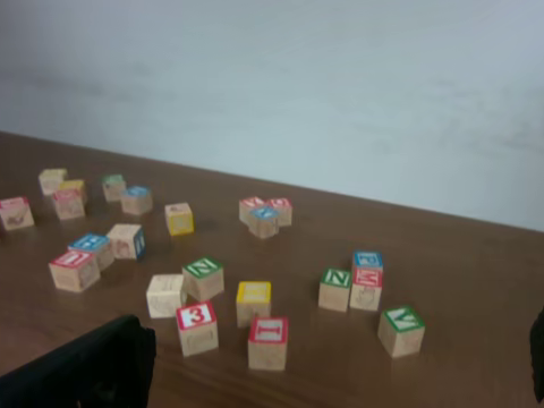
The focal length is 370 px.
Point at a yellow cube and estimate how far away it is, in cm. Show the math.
Pixel: (180, 217)
Opposite edges: (177, 204), (182, 233)
Span in the image = √((182 - 177)² + (233 - 204)²) = 29 px
Actual span ≈ 4.0 cm
Distance = focal length · actual span / span in the image = 370 · 4.0 / 29 = 51.0 cm
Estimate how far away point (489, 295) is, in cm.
42.4
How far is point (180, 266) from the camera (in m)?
0.43
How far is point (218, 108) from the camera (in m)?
0.66
